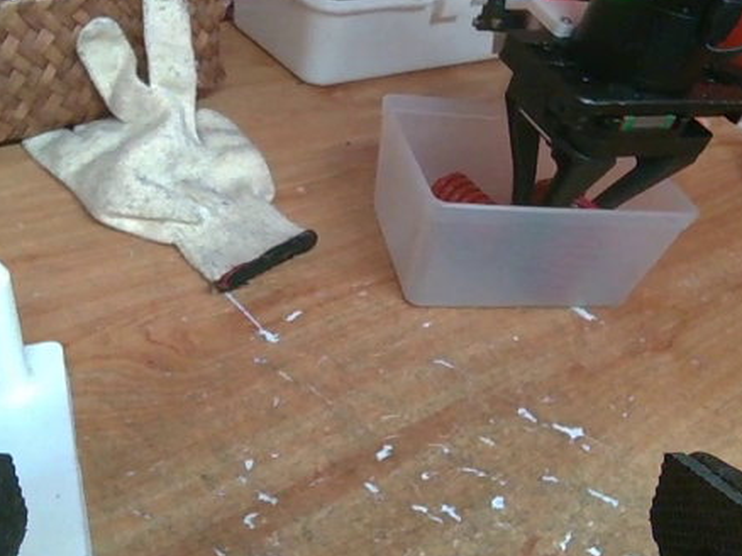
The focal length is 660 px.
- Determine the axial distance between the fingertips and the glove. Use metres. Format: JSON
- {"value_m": 0.288}
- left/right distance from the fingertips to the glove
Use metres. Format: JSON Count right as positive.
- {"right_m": -0.097}
